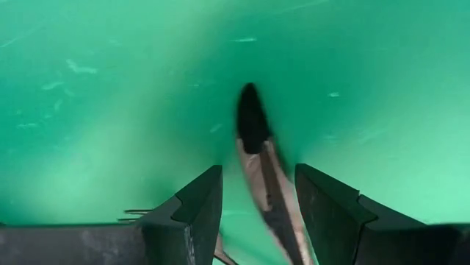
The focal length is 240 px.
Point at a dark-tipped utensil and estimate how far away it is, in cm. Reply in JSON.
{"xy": [252, 121], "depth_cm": 10.5}
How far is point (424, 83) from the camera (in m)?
0.100
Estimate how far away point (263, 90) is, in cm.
10.0
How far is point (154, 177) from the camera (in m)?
0.116
